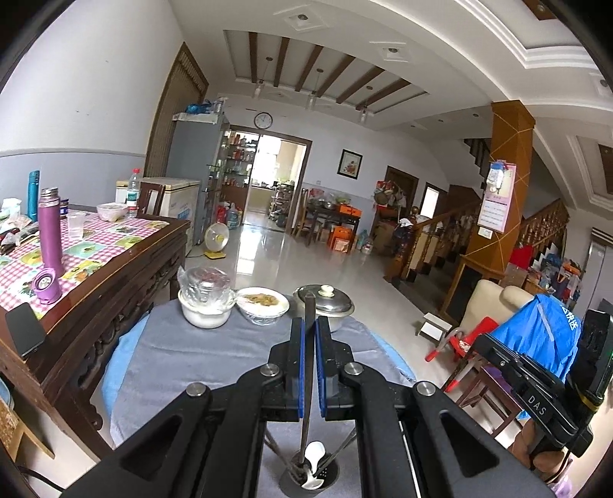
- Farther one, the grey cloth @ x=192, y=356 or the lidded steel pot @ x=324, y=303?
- The lidded steel pot.
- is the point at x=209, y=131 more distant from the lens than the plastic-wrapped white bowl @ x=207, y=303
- Yes.
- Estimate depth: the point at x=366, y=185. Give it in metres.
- 4.891 m.
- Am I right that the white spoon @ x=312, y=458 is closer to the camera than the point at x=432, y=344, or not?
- Yes.
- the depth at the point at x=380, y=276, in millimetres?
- 3621 mm.
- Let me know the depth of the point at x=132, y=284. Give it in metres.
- 0.530 m.
